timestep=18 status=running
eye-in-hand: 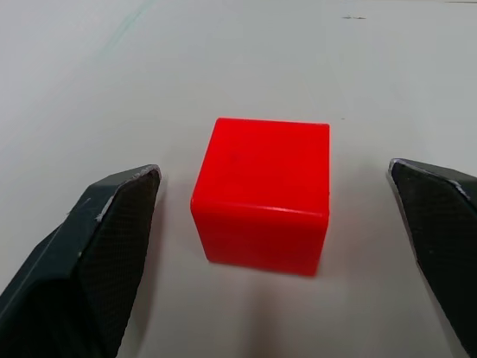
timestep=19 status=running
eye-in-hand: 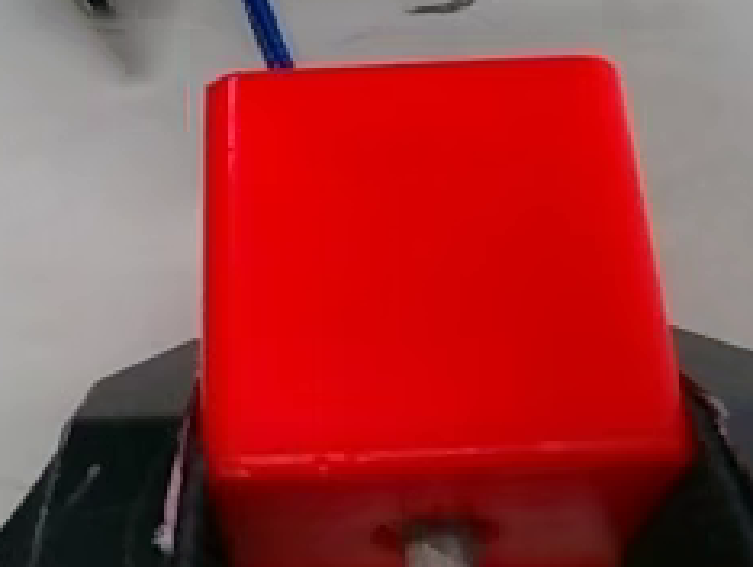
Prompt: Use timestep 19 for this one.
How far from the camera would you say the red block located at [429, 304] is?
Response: 0.079 m.

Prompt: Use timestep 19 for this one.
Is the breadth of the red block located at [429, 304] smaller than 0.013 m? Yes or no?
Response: No.

